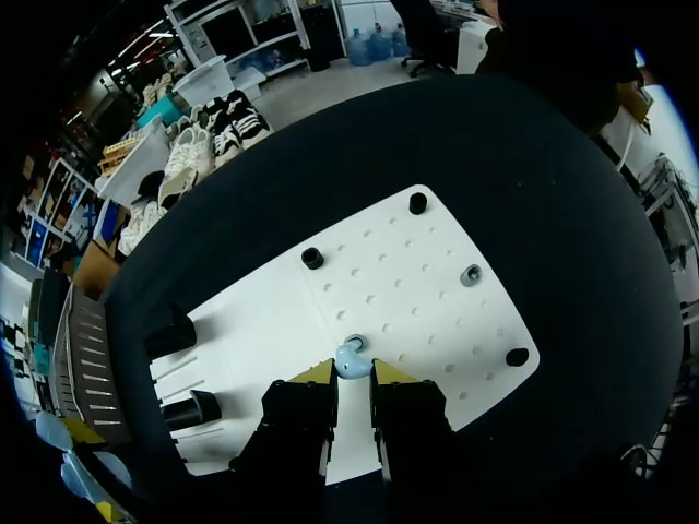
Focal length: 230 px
[request] Which is farther from the spot the photo was taken from, the board at pixel (426, 295) or the earbud at pixel (350, 360)?
[reply] the board
[request] Which is farther from the spot the photo was taken from, the point at (348, 411) or the point at (197, 266)?
[reply] the point at (197, 266)
[request] Which is farther from the spot the photo was taken from, the point at (423, 360) or the point at (188, 120)?
[reply] the point at (188, 120)
[request] Looking at this photo, what's the depth of the point at (400, 240)?
[reply] 0.149 metres
[request] i need the depth for the point at (338, 302)
[reply] 0.142 metres
[request] Under 0.3 metres from the camera, the point at (165, 352)? Reply YES or NO.
[reply] YES
